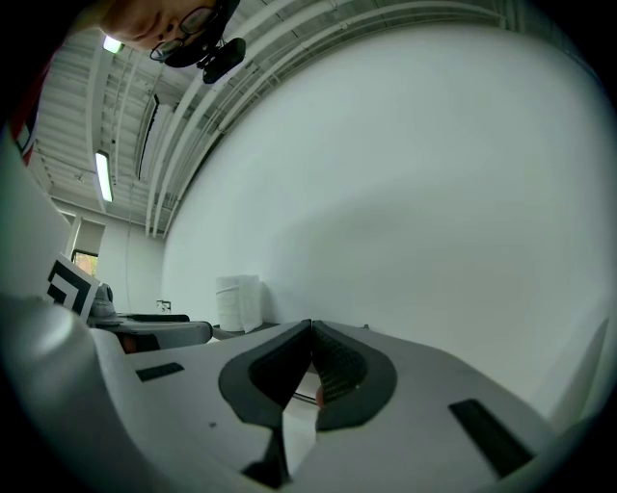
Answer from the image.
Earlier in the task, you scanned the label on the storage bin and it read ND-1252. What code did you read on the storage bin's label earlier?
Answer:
ND-1252
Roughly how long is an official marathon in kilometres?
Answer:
About 42 kilometres
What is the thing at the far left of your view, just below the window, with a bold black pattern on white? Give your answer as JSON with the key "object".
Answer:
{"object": "a square black-and-white marker"}
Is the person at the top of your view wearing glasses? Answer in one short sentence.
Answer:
Yes, the person is wearing glasses.
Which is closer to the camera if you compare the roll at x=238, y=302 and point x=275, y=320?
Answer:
The roll at x=238, y=302
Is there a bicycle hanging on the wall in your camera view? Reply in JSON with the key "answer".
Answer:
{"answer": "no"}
